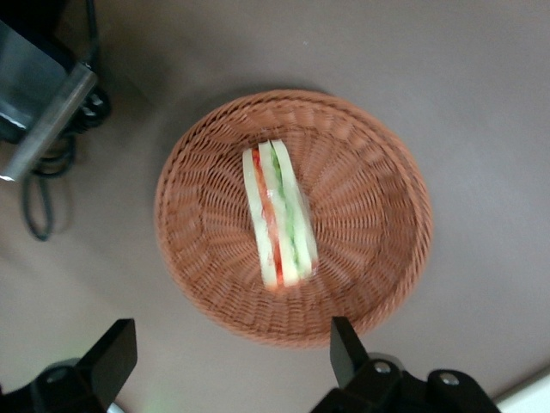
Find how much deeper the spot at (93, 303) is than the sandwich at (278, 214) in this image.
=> 16.9 cm
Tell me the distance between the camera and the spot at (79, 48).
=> 36.8 cm
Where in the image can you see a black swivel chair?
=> I don't see a black swivel chair.
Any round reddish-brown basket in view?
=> yes
